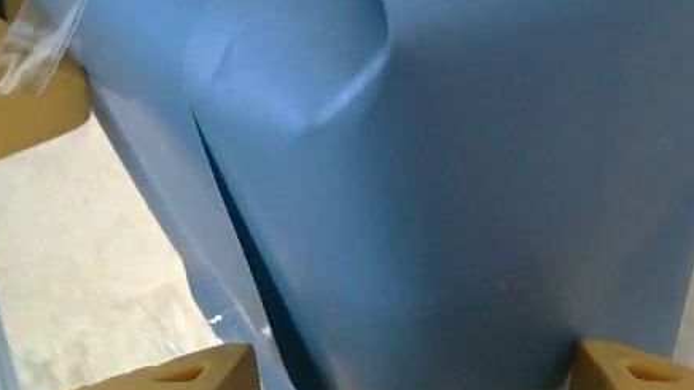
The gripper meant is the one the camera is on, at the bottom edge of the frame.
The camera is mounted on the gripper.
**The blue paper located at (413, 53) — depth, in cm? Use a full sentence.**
The blue paper appears at a camera distance of 5.5 cm.

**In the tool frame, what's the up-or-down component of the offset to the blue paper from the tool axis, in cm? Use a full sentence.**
According to the wrist camera, the blue paper sits relative to the claw's center line at 5.5 cm up.

